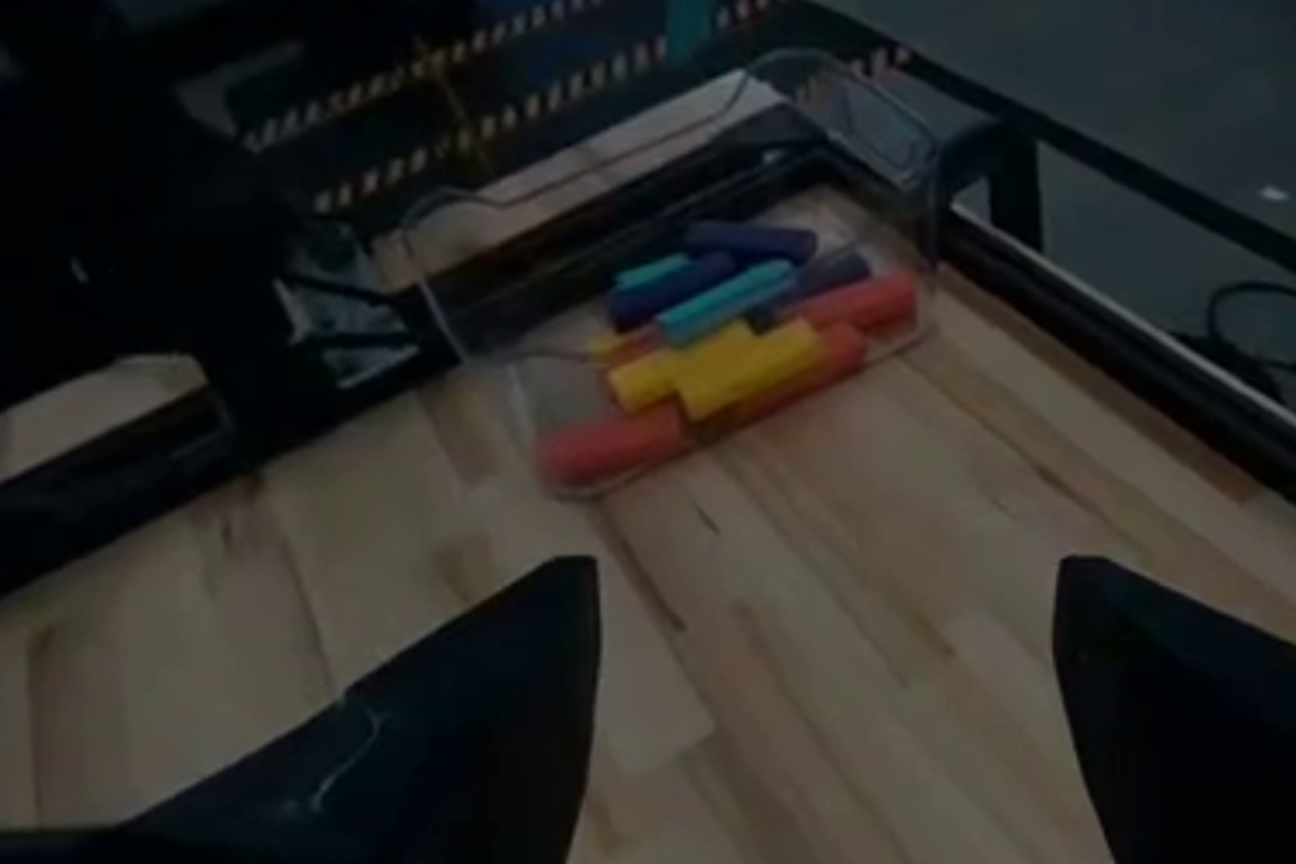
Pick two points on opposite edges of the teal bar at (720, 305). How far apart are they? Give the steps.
Actual size: about 8.3 cm
Edges: (663, 334), (795, 268)
Size in the image = sqrt((795 - 663)^2 + (334 - 268)^2) = 148 px
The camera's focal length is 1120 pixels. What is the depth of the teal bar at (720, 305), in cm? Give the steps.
Distance from the camera = focal length * actual size / size in the image = 1120 * 8.3 / 148 = 62.8 cm
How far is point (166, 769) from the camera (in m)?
0.493
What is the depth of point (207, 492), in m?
0.629
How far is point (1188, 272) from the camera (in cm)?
187.4
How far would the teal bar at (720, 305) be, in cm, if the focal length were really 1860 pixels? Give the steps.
Distance from the camera = focal length * actual size / size in the image = 1860 * 8.3 / 148 = 104.3 cm
